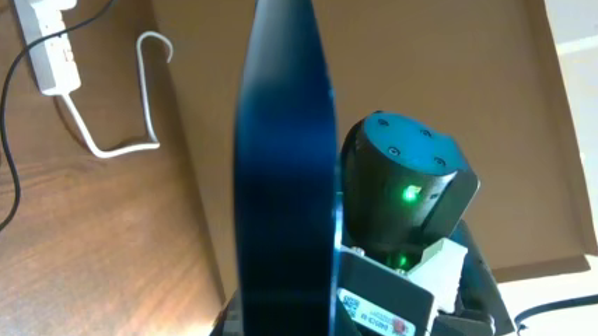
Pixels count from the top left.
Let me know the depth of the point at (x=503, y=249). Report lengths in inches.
approximately 37.1 inches
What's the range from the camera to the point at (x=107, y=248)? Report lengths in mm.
approximately 633 millimetres
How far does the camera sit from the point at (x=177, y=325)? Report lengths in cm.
approximately 79.9 centimetres
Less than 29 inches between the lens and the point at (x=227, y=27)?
no
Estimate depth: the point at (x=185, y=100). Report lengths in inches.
approximately 39.8 inches
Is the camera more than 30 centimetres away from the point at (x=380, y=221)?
no
